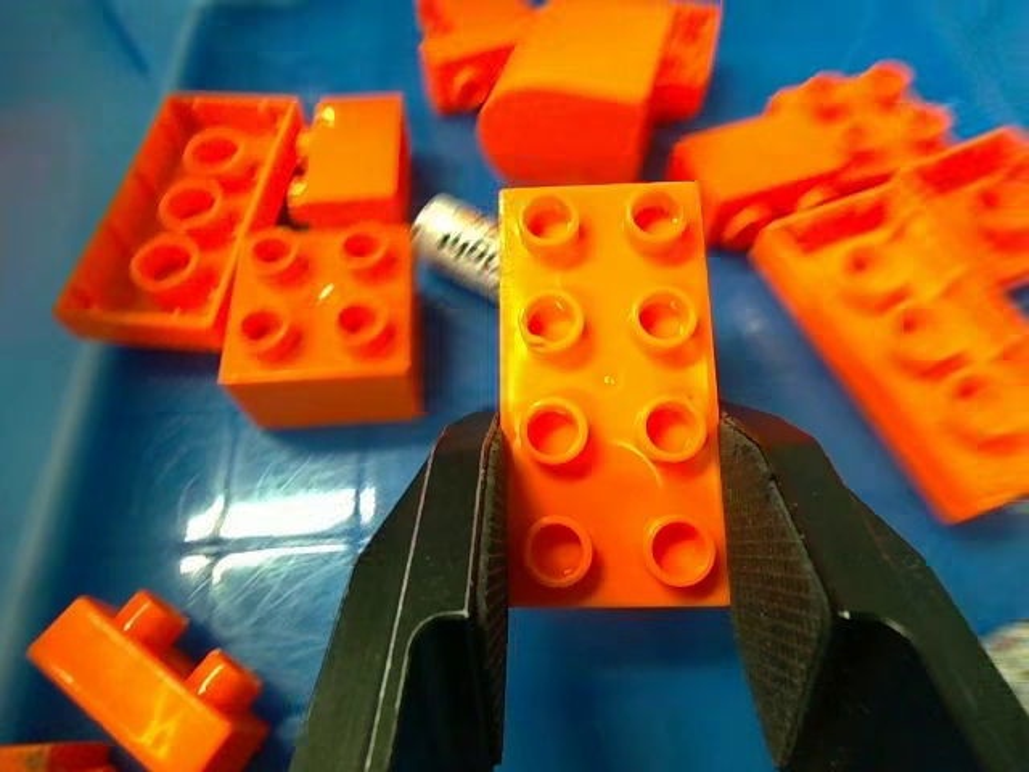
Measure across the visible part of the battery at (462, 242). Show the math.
Real size ≈ 1.4 cm
Opposite edges: (447, 275), (479, 210)
Apparent size = √((479 - 447)² + (275 - 210)²) = 72 px
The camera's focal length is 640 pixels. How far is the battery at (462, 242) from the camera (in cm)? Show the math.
Distance from the camera = focal length × real size / apparent size = 640 × 1.4 / 72 = 12.4 cm
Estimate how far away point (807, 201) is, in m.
0.133
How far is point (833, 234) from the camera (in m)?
0.126
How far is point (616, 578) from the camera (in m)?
0.086
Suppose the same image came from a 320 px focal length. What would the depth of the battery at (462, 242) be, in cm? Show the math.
Distance from the camera = focal length × real size / apparent size = 320 × 1.4 / 72 = 6.2 cm
